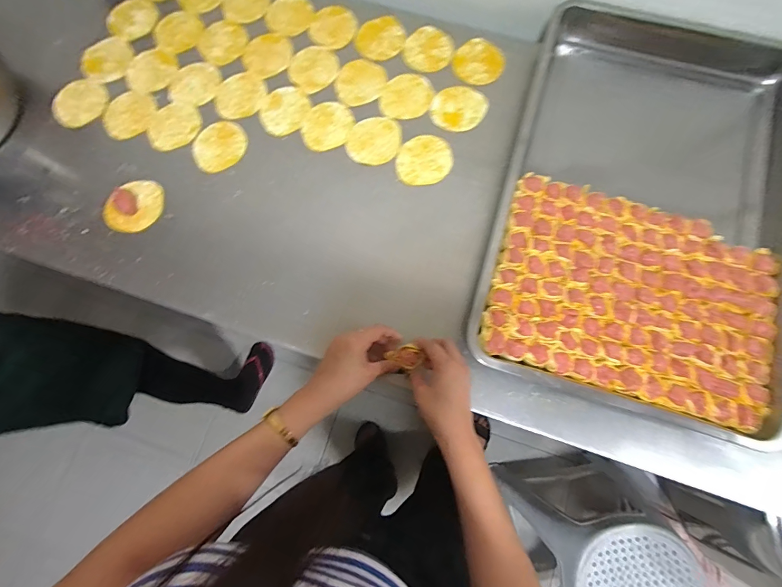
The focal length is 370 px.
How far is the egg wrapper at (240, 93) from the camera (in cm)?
60.6
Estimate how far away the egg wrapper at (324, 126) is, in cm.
59.2
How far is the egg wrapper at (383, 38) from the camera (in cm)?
63.1
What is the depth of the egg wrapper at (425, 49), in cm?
62.1
